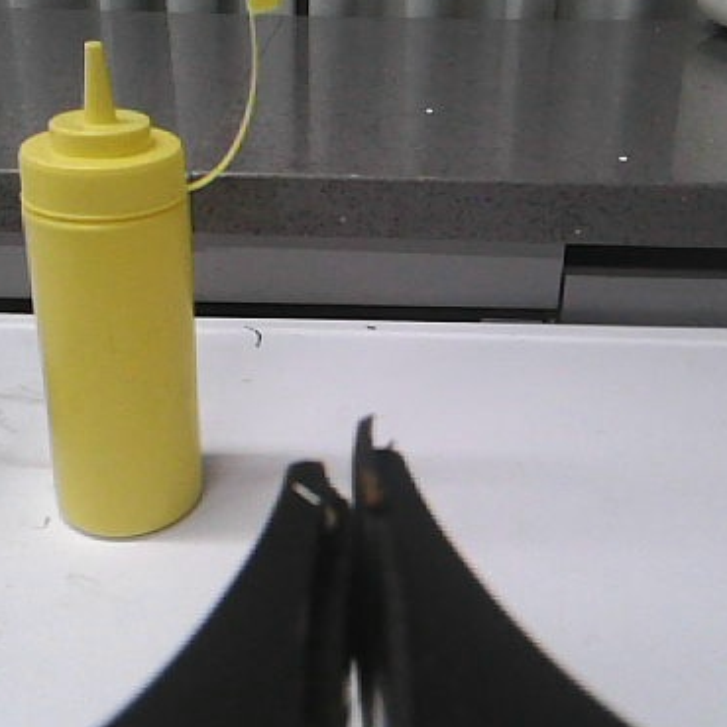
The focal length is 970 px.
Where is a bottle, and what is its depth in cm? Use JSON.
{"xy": [107, 221], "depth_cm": 35.3}
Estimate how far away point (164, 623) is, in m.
0.365
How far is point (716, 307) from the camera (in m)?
0.605
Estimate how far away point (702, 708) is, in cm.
33.1
